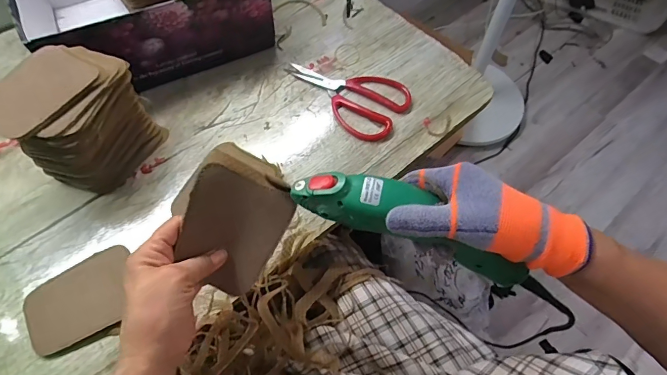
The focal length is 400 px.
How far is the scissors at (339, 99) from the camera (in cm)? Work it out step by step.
Edge pixels: (287, 72), (409, 91)
True span parallel to the image plane ≈ 17.9 cm
Span in pixels = √((409 − 287)² + (91 − 72)²) = 123 px
Distance from the camera = focal length × true span / span in pixels = 400 × 17.9 / 123 = 58.2 cm
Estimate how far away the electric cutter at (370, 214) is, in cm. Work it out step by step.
Edge pixels: (293, 182), (528, 273)
True span parallel to the image plane ≈ 21.0 cm
Span in pixels = √((528 − 293)² + (273 − 182)²) = 252 px
Distance from the camera = focal length × true span / span in pixels = 400 × 21.0 / 252 = 33.3 cm
